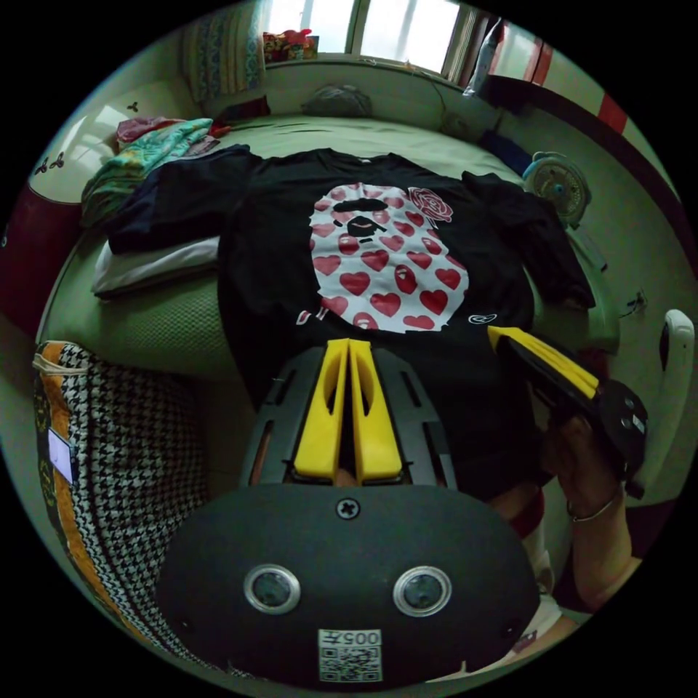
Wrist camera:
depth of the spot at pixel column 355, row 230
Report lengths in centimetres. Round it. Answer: It's 28 cm away.
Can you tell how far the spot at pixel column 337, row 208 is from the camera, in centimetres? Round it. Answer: About 30 cm from the camera.
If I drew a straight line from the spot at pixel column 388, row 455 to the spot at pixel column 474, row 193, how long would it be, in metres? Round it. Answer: It's about 0.56 m.
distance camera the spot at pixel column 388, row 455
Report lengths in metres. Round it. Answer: Approximately 0.07 m.
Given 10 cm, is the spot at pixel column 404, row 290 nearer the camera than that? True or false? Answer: False.
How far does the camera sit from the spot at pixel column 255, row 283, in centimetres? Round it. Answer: It's roughly 24 cm from the lens.
